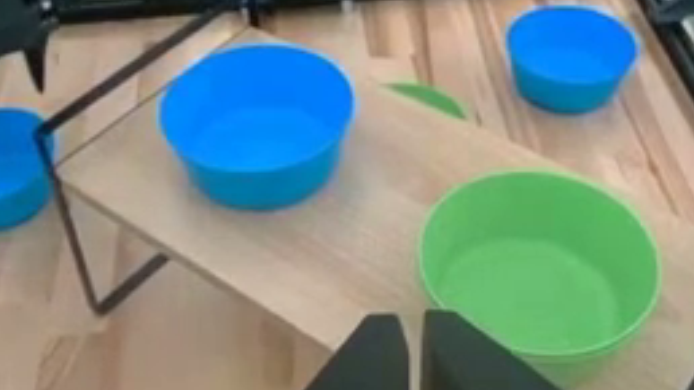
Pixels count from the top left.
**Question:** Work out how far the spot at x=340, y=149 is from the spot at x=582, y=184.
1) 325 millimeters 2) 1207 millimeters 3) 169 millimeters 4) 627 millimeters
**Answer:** 3

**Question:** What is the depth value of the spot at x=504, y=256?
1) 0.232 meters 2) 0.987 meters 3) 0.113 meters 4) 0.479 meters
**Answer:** 4

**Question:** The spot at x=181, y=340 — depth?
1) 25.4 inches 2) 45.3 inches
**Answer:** 1

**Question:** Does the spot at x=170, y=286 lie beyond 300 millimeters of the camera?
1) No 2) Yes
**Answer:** 2

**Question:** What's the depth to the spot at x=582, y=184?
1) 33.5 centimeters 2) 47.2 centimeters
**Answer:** 2

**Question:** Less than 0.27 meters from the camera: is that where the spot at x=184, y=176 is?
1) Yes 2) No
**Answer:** 2

